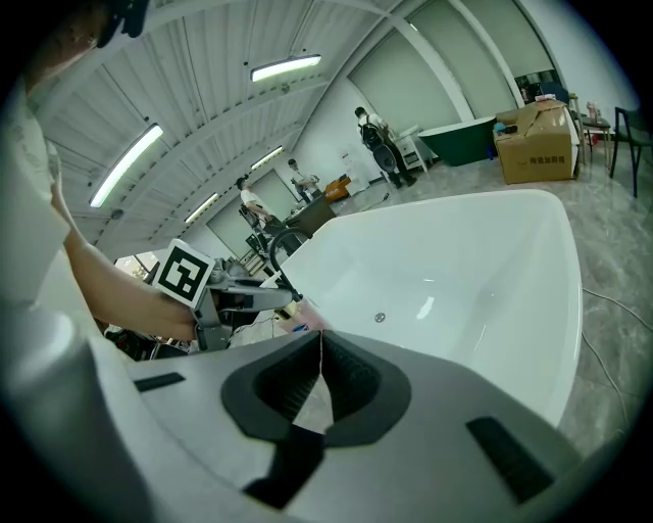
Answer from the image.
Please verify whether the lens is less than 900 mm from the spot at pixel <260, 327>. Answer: no
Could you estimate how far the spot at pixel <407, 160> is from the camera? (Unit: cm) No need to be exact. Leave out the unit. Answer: 252
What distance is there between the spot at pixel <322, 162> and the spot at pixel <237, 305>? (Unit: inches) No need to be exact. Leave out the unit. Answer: 227
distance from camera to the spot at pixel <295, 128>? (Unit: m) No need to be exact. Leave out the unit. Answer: 3.90
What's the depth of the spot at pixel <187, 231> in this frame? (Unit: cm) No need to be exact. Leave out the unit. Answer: 419
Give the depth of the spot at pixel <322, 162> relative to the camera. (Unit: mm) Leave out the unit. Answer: 4883
